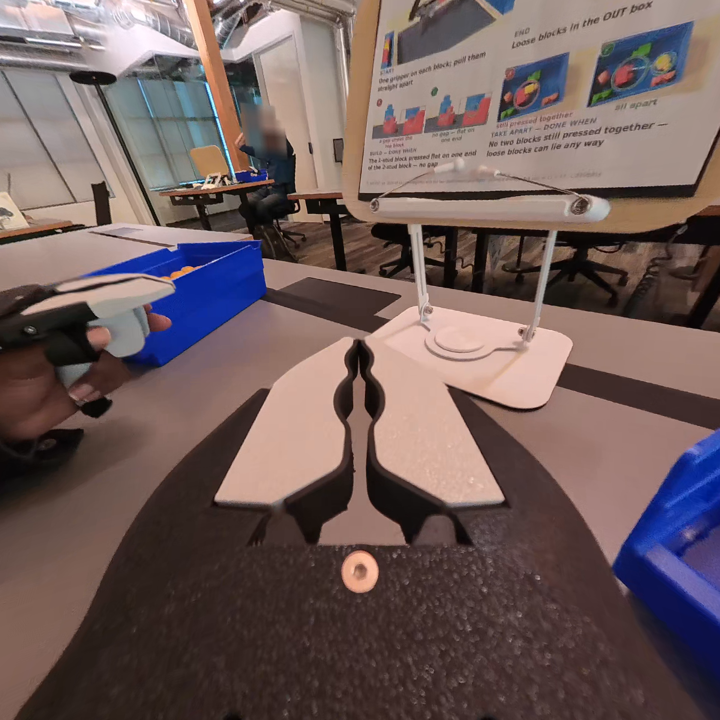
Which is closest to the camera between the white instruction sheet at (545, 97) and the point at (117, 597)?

The point at (117, 597).

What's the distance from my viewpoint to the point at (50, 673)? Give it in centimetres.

About 4.3 centimetres.

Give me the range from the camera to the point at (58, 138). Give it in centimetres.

About 499.4 centimetres.

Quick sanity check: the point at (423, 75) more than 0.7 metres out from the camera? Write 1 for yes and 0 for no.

0

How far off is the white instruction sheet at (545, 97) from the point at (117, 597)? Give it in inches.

About 13.7 inches.

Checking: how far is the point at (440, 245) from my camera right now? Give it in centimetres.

About 333.2 centimetres.

